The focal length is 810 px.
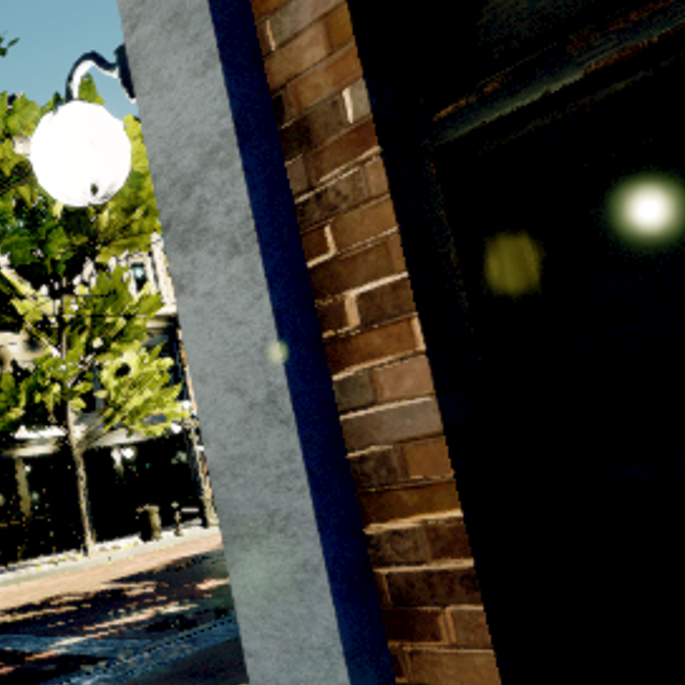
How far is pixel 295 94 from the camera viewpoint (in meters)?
1.95

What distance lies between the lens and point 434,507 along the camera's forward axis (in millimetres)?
1758

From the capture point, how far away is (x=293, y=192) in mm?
1959

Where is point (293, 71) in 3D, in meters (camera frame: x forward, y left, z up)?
(1.95, 0.13, 0.63)

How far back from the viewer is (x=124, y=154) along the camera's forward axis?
2385mm

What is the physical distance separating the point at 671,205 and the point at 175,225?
3.49 feet

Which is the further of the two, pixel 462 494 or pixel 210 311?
pixel 210 311

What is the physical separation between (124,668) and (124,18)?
6166mm

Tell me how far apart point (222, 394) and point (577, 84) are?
0.97 meters

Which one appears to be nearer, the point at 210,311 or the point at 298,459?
the point at 298,459

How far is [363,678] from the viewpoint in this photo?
174 centimetres

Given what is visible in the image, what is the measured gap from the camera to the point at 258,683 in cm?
186

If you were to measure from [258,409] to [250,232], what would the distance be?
399 millimetres

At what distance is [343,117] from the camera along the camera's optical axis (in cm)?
187

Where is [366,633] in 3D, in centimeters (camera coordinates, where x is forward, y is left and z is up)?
(178, -4, -64)

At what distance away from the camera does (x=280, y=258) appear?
1870mm

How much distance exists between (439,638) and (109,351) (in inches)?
769

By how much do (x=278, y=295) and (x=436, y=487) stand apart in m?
0.54

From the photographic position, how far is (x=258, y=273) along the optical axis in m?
1.82

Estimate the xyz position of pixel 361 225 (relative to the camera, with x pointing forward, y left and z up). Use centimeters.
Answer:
(185, -2, 25)
